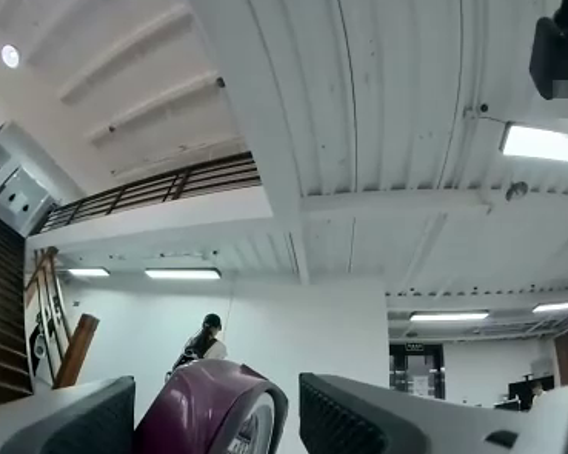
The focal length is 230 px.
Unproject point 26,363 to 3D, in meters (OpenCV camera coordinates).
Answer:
(-2.672, 1.417, 1.232)

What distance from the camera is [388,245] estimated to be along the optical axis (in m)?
2.62

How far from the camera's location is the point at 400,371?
426.0 cm

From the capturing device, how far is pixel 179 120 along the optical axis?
5202mm

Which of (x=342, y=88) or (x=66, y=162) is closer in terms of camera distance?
(x=342, y=88)

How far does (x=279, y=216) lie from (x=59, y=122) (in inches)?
271.66

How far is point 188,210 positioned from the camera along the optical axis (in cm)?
236.6

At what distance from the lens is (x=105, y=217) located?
8.967 feet

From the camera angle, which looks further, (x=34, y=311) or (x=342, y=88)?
(x=34, y=311)

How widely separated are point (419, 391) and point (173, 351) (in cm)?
479.2

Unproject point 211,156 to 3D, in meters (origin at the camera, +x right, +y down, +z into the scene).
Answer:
(-1.765, -1.852, 5.723)

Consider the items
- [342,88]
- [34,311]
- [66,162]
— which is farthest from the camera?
[66,162]

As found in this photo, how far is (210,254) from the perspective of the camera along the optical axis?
9.950ft

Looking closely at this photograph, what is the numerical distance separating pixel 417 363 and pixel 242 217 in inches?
191.11

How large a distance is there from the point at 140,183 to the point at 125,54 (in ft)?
11.30

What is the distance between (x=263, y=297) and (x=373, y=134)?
224.7cm

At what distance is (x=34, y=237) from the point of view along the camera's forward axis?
3.10 meters

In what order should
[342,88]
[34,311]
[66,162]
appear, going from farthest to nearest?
1. [66,162]
2. [34,311]
3. [342,88]

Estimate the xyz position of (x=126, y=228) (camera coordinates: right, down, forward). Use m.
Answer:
(-1.897, -0.033, 2.438)

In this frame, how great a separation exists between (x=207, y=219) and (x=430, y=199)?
6.599 feet

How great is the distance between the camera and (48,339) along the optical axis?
1.56m

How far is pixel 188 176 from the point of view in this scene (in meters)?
3.08

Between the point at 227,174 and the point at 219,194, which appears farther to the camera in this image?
the point at 227,174
